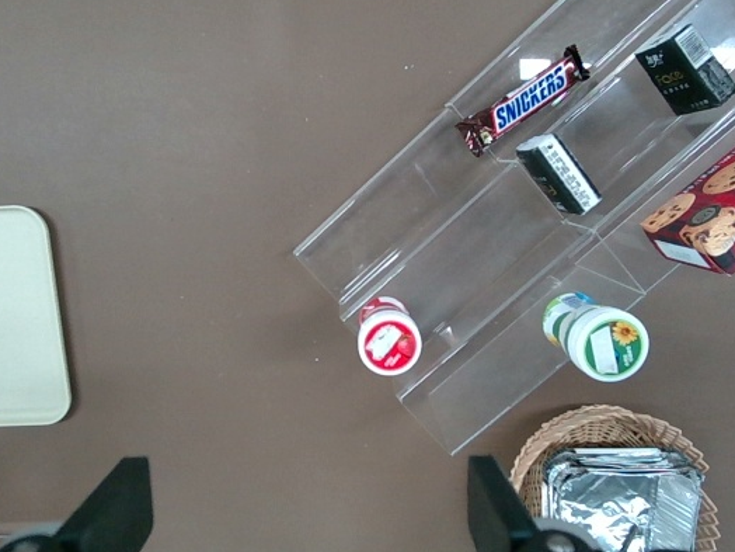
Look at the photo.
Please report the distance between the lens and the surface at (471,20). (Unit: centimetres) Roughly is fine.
Its depth is about 58 cm.
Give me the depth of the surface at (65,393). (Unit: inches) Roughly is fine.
Roughly 26 in from the viewpoint.
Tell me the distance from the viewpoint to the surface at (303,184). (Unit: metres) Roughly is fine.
I'd estimate 0.61 m.
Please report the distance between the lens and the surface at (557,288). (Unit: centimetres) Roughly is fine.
Looks like 57 cm.
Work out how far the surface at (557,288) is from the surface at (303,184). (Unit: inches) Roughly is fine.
approx 11 in
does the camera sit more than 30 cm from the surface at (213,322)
Yes
